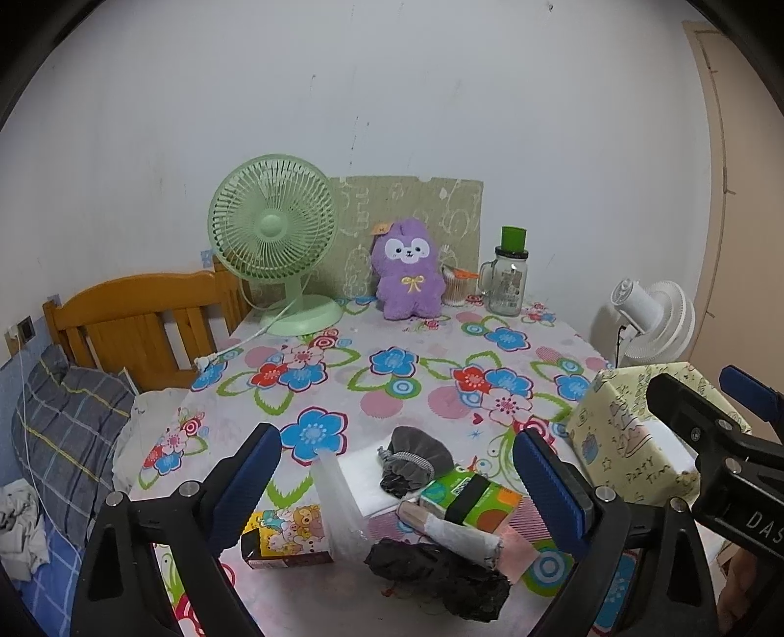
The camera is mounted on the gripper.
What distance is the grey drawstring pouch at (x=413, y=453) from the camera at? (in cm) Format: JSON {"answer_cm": 24.2}
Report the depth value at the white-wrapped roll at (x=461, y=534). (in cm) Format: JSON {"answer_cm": 18.1}
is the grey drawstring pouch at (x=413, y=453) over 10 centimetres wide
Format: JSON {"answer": false}
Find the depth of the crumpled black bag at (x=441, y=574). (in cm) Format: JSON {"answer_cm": 15.7}
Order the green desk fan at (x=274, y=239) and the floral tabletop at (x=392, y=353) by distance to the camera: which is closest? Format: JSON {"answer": "green desk fan"}
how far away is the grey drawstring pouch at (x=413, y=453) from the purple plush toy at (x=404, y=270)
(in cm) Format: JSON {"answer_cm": 40.9}
